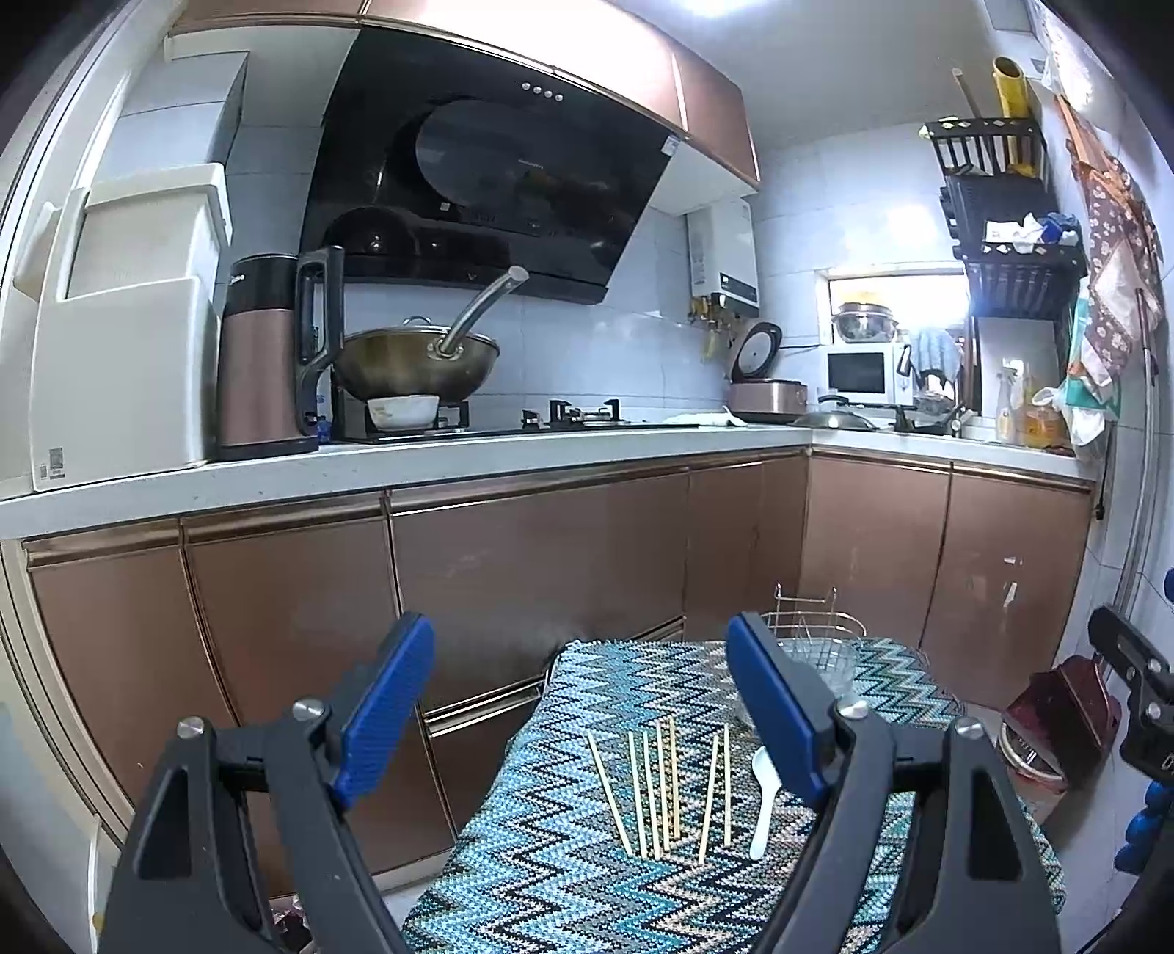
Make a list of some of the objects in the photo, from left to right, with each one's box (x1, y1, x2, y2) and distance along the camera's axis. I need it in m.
- brown electric kettle: [217, 246, 343, 460], 0.432 m
- black range hood: [302, 28, 674, 304], 0.668 m
- white bowl: [367, 395, 440, 431], 0.622 m
- white water heater: [687, 197, 759, 319], 1.538 m
- white plastic spoon: [749, 747, 781, 861], 0.389 m
- white microwave: [825, 341, 914, 407], 1.416 m

